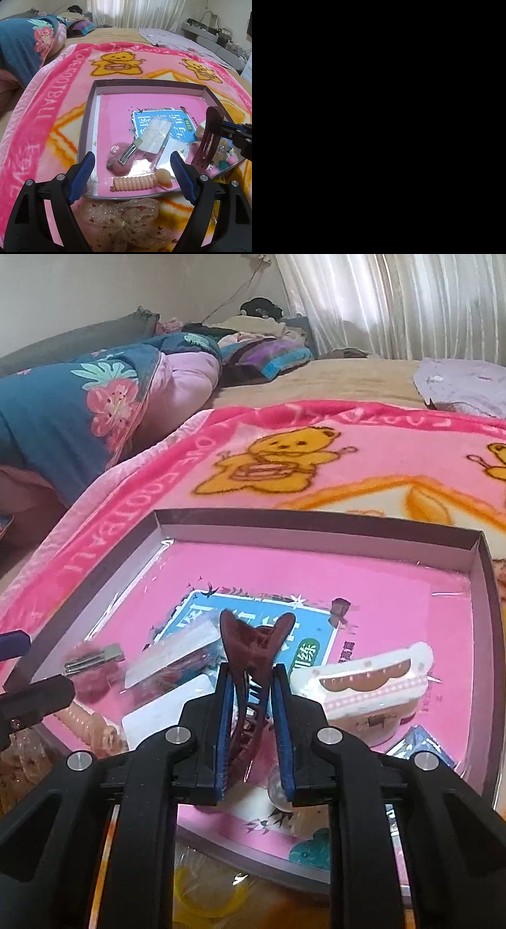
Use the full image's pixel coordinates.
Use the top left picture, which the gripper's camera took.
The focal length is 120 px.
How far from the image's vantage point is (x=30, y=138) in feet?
0.626

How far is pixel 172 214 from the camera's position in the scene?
0.123 metres

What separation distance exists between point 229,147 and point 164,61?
1.319 feet

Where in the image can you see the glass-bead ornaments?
(221, 150)

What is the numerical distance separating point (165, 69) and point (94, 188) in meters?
0.415

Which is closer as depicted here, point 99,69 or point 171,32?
point 99,69

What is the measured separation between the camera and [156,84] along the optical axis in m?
0.266

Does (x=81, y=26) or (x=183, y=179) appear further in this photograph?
(x=81, y=26)

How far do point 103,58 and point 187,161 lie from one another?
1.439 feet

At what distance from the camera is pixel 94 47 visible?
0.441 m

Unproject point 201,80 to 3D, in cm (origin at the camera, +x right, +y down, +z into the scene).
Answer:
(28.1, -17.3, 36.1)

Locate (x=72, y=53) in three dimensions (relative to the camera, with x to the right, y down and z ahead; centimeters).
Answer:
(-24.0, -31.8, 41.4)

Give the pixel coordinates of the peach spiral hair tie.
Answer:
(135,182)

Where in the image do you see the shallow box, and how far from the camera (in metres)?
(151, 84), 0.266 metres

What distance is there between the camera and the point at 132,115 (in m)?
0.231

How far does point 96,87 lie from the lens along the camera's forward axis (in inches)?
9.98

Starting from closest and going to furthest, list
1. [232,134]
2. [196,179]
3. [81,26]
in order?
1. [196,179]
2. [232,134]
3. [81,26]

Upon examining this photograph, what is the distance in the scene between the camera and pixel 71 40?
71.9cm

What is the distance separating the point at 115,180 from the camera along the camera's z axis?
149mm

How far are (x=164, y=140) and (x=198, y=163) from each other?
7.2 cm
